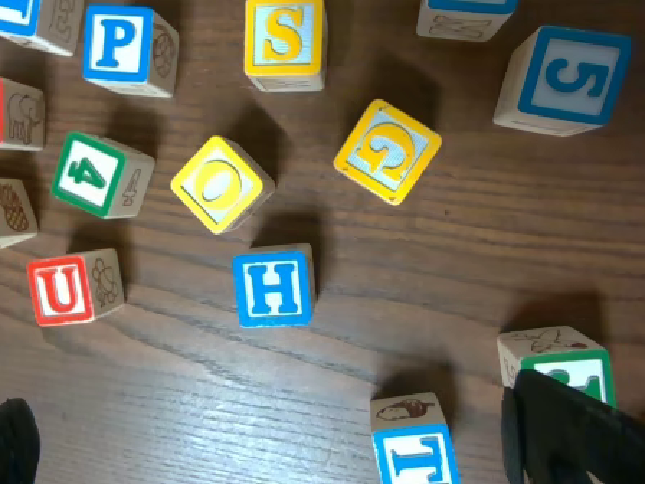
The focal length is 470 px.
[request] What gripper opening do I need for the block at <222, 185> (inches)?
[reply] Around 1.3 inches.
[request] 0.5 inches wide hole, the yellow cube at <392, 146> pass or not
True or false?
[reply] False.
[request] At what distance from the camera does the yellow cube at <392, 146> appear (inches)?
[reply] Around 6.9 inches.
[request] Tell me how far it is between the yellow cube at <392, 146> and the block at <222, 185>. Measure in inches.
[reply] Around 2.7 inches.
